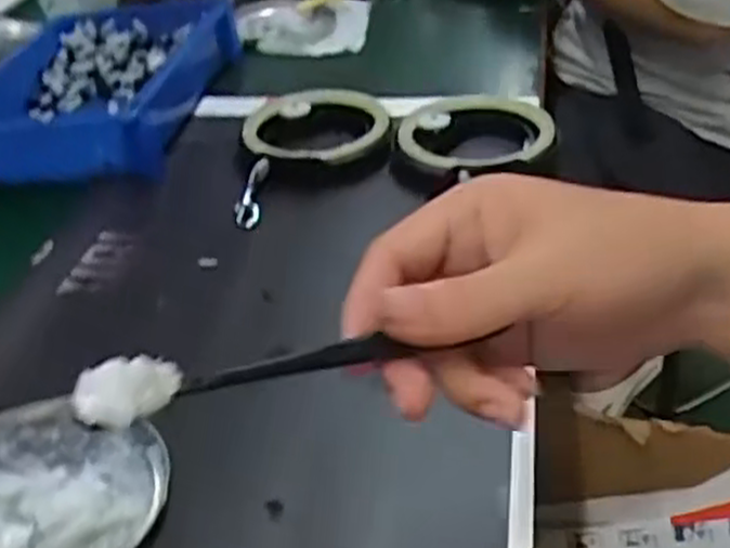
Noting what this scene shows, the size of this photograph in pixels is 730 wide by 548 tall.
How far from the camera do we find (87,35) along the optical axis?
900 millimetres

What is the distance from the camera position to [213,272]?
1.997 feet

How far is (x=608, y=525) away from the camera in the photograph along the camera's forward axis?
1.07 meters

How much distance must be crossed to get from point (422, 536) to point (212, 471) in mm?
111

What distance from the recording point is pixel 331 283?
0.61 m

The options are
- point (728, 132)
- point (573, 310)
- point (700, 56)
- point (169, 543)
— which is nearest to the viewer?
point (573, 310)

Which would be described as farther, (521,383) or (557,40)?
(557,40)

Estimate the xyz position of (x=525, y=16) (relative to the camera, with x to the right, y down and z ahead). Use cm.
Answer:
(20.2, -32.3, 108.7)

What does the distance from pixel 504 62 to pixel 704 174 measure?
1.013ft

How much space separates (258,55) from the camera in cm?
90.8

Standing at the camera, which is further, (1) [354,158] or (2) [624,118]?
(2) [624,118]

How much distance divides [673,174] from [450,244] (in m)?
0.80

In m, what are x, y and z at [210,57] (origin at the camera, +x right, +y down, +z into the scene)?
(-0.152, -0.213, 0.847)

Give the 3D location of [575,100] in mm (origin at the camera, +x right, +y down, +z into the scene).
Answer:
(259, -214, 1067)

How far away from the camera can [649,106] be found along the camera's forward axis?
1.01m

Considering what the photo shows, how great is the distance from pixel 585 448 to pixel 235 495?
68.7 cm

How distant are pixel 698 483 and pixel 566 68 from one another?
1.752 feet

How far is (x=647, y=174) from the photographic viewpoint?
3.442ft

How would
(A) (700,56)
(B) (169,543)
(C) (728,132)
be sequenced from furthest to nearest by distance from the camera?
(C) (728,132)
(A) (700,56)
(B) (169,543)

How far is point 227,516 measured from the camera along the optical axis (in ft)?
1.41

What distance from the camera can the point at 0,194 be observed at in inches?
30.58

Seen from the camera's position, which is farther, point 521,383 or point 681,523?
point 681,523

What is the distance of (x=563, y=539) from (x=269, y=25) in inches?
28.51
